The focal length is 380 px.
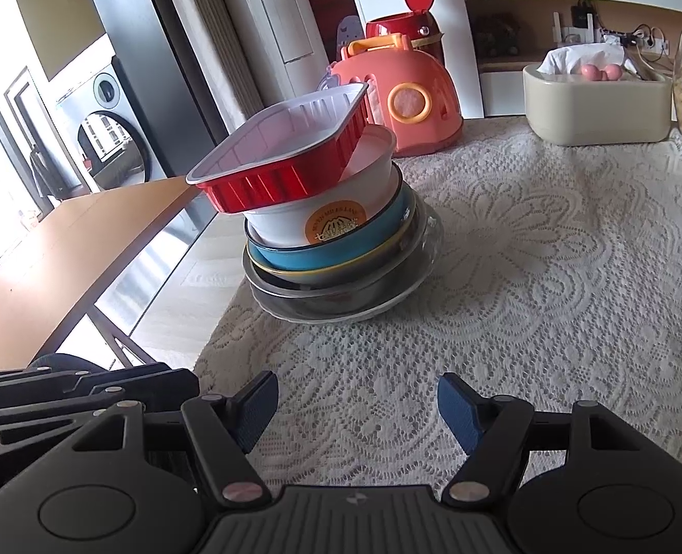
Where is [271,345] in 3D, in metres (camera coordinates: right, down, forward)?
(-0.064, 0.063, 0.347)

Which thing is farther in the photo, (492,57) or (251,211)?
(492,57)

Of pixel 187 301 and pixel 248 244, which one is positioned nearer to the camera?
pixel 248 244

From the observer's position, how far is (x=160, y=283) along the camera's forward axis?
1.321 metres

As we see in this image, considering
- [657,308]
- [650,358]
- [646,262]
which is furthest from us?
[646,262]

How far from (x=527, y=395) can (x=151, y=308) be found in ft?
4.140

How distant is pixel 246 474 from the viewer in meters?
0.060

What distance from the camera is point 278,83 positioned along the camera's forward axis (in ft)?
4.959

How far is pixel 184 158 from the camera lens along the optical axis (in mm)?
1601

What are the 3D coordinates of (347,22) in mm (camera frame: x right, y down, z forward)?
(17, -1216, 1548)

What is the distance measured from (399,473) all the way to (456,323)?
0.132 meters

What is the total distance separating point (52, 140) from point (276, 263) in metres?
2.447

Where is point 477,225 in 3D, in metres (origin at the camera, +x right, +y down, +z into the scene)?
(0.144, -0.055, 0.385)

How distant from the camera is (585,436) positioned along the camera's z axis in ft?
0.207

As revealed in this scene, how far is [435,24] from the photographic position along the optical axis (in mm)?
1061

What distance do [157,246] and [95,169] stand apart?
0.790m

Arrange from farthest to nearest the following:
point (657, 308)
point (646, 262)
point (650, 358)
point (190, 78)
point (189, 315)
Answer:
point (190, 78) → point (189, 315) → point (646, 262) → point (657, 308) → point (650, 358)

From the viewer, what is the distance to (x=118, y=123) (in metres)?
1.485

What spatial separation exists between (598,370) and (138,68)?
177.7 centimetres

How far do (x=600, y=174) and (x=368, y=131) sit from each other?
318 mm

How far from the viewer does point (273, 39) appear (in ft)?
4.489

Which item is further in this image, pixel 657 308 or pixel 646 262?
pixel 646 262

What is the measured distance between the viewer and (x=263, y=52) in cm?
142.2
